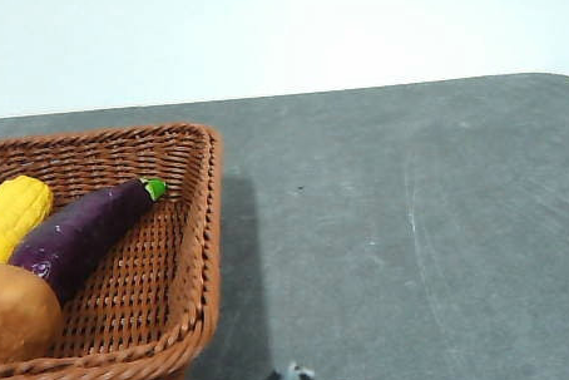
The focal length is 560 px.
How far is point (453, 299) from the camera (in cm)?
34.7
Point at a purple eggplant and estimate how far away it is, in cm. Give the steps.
Position in the image: (63, 250)
Edge pixels: (67, 205), (112, 245)
Span in pixels = √((112 − 67)² + (245 − 205)²) = 60 px
True span ≈ 3.6 cm
Distance = focal length × true span / span in pixels = 560 × 3.6 / 60 = 33.6 cm
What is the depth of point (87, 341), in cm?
31.4
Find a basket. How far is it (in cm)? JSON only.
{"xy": [140, 319], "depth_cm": 32.9}
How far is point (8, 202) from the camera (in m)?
0.371
